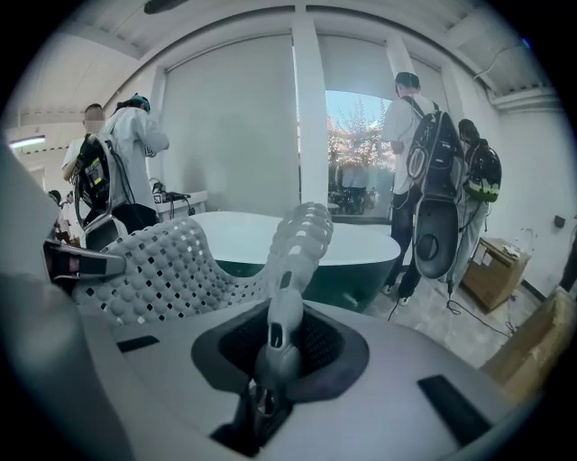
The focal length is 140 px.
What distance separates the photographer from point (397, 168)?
687 millimetres

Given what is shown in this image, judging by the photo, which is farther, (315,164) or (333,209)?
(333,209)

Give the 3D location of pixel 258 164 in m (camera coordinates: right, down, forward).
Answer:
(-0.233, -0.585, 1.077)

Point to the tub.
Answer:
(351, 247)

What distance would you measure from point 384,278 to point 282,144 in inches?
46.35

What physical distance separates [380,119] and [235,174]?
1.39 metres

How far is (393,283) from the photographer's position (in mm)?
873

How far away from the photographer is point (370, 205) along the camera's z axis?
4.248 ft

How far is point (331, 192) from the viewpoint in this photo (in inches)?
50.72

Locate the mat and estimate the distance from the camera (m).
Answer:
(162, 270), 0.197 m

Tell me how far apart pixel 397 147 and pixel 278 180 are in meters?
0.91

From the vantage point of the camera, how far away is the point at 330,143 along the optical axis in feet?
3.28

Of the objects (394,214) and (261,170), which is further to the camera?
(261,170)

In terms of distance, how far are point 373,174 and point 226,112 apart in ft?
4.92

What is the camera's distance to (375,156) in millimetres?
993

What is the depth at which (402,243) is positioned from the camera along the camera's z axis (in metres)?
0.75

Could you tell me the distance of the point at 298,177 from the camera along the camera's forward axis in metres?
1.10

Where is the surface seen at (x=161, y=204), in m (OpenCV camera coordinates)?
(-0.711, -0.160, 0.613)

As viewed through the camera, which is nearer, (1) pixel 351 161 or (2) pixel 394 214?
(2) pixel 394 214
